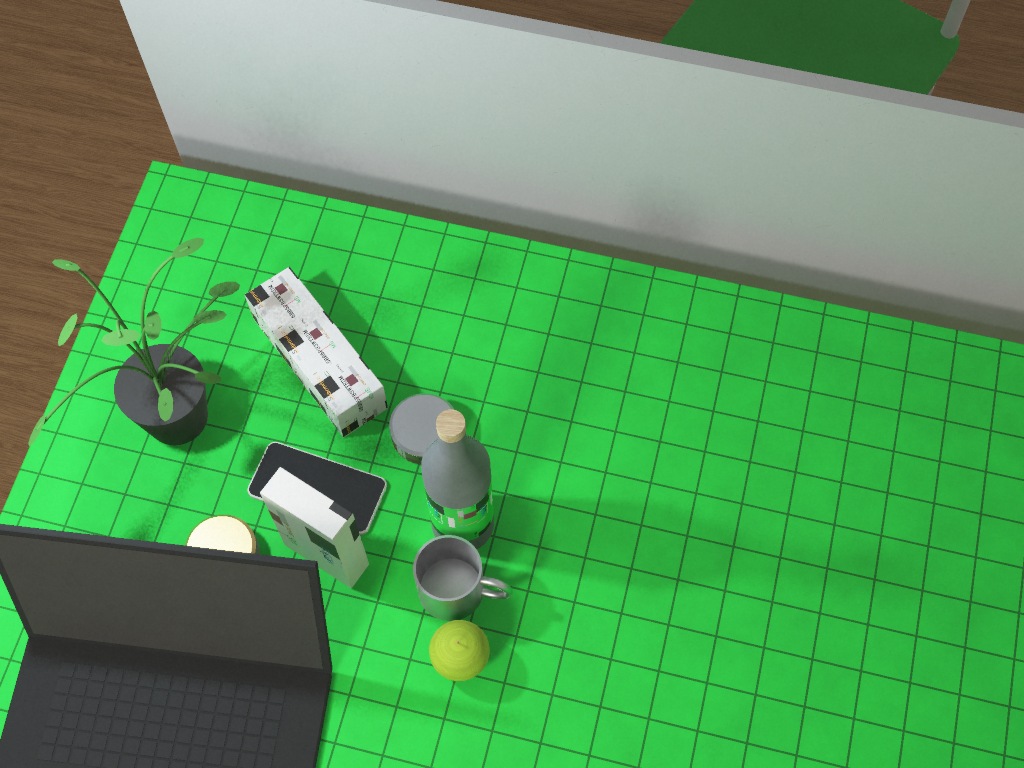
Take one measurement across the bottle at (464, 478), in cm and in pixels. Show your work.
Real size ≈ 7.3 cm
Opposite edges: (423, 481), (490, 477)
Apparent size = √((490 - 423)² + (481 - 477)²) = 67 px
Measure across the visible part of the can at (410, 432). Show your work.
Real size ≈ 8.7 cm
Opposite edges: (399, 454), (432, 394)
Apparent size = √((432 - 399)² + (454 - 394)²) = 68 px
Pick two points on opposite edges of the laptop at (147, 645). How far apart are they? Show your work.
Real size ≈ 36.6 cm
Opposite edges: (26, 645), (329, 645)
Apparent size = 329 - 26 = 303 px
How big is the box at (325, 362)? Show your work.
Real size ≈ 22.1 cm
Opposite edges: (265, 282), (369, 420)
Apparent size = √((369 - 265)² + (420 - 282)²) = 173 px
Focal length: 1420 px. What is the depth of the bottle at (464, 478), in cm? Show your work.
Depth = focal length × real size / apparent size = 1420 × 7.3 / 67 = 154.7 cm
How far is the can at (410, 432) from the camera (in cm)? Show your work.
Depth = focal length × real size / apparent size = 1420 × 8.7 / 68 = 181.7 cm
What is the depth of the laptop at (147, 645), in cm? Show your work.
Depth = focal length × real size / apparent size = 1420 × 36.6 / 303 = 171.5 cm
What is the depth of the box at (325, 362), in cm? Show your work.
Depth = focal length × real size / apparent size = 1420 × 22.1 / 173 = 181.4 cm
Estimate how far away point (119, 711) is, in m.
1.618
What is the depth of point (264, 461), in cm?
175.3
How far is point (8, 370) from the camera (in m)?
2.761
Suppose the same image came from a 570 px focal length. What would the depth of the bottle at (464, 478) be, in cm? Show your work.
Depth = focal length × real size / apparent size = 570 × 7.3 / 67 = 62.1 cm
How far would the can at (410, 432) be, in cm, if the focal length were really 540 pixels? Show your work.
Depth = focal length × real size / apparent size = 540 × 8.7 / 68 = 69.1 cm
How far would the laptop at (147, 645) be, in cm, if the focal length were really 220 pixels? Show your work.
Depth = focal length × real size / apparent size = 220 × 36.6 / 303 = 26.6 cm
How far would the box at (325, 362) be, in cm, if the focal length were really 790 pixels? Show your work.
Depth = focal length × real size / apparent size = 790 × 22.1 / 173 = 100.9 cm
